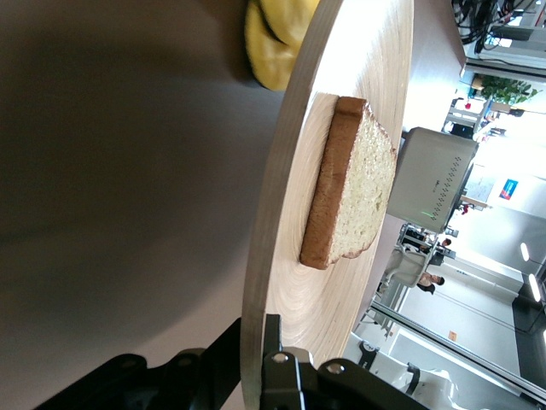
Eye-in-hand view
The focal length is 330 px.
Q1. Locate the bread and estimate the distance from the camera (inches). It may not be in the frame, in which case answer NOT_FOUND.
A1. [354, 184], 8 inches

